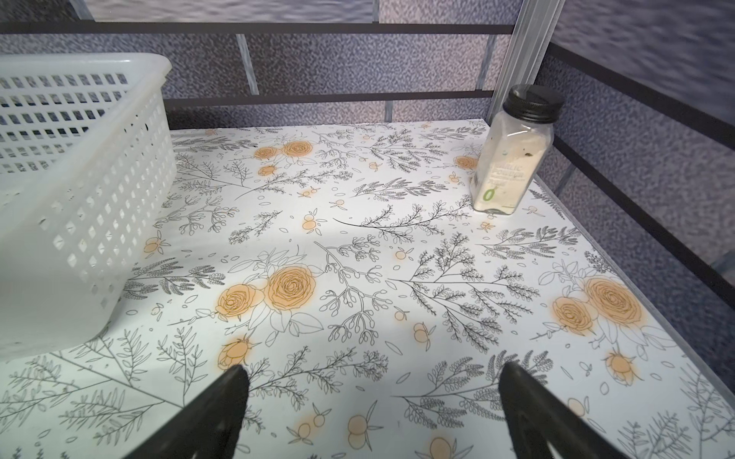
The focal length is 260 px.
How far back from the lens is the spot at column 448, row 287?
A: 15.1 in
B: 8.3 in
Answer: B
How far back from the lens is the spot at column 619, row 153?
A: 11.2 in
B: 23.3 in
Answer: A
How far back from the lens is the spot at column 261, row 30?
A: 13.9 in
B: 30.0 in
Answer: A
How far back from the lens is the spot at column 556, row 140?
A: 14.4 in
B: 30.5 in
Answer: A
